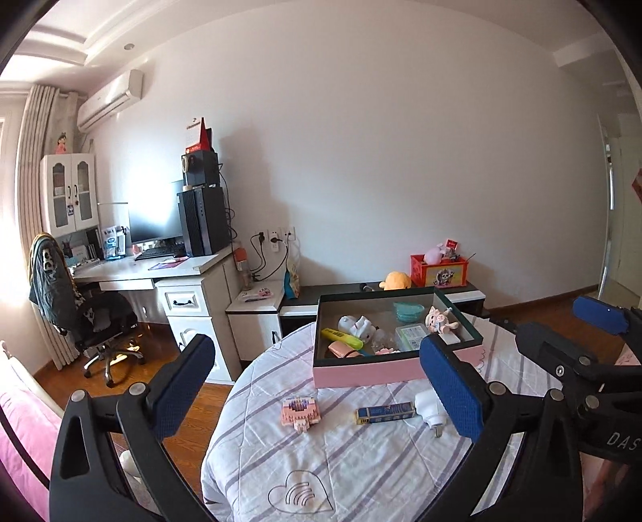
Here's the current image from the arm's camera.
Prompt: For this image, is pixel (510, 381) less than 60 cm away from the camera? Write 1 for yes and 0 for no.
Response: 1

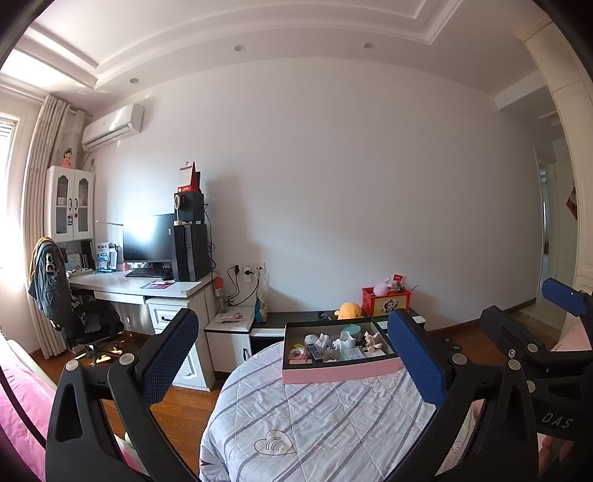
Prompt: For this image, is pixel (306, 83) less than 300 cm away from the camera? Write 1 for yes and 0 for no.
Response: 1

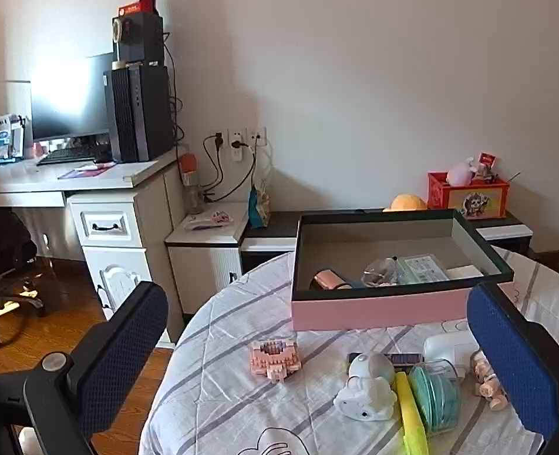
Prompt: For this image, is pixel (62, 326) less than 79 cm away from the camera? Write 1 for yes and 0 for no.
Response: 0

